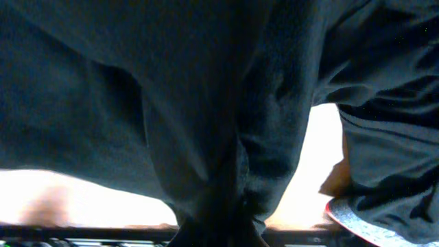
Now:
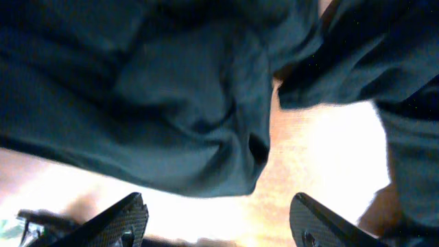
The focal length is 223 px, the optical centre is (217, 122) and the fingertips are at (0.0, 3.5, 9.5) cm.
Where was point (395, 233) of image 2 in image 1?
[346, 194]
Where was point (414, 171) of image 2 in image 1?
[361, 152]
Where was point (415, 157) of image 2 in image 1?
[363, 143]
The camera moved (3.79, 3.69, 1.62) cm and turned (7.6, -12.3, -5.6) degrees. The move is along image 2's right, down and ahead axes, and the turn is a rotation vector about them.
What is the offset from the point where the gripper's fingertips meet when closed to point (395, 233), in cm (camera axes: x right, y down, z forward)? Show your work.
Match in image 1: (346, 194)
Lens distortion: small
Corrected for the turn = (346, 194) rotated by (-7.6, 12.3, 5.6) degrees = (420, 263)
Parallax in y = 263 - 233 = 30 px
Pixels from centre = 263 - 122 = 141 px
Depth = (focal length · move down - pixels from centre · move ahead) / parallax = (223 · 3.69 - 141 · 1.62) / 30 = (822.87 - 228.42) / 30 = 594.45 / 30 = 19.8 cm
Right of the camera ≈ 16.0 cm
Down from the camera ≈ 10.0 cm
From the fingertips = (right, down, depth) - fingertips = (16.0, 10.0, 19.8) - (0.0, 3.5, 9.5) = (16.0, 6.5, 10.3) cm
Between the fingers? no
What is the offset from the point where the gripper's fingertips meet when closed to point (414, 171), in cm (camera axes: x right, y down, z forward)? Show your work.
Match in image 1: (361, 152)
Lens distortion: small
Corrected for the turn = (361, 152) rotated by (-7.6, 12.3, 5.6) degrees = (442, 212)
Parallax in y = 212 - 171 = 41 px
Pixels from centre = 212 - 122 = 90 px
Depth = (focal length · move down - pixels from centre · move ahead) / parallax = (223 · 3.69 - 90 · 1.62) / 41 = (822.87 - 145.8) / 41 = 677.07 / 41 = 16.5 cm
Right of the camera ≈ 14.8 cm
Down from the camera ≈ 3.7 cm
From the fingertips = (right, down, depth) - fingertips = (14.8, 3.7, 16.5) - (0.0, 3.5, 9.5) = (14.8, 0.2, 7.0) cm
Between the fingers? no
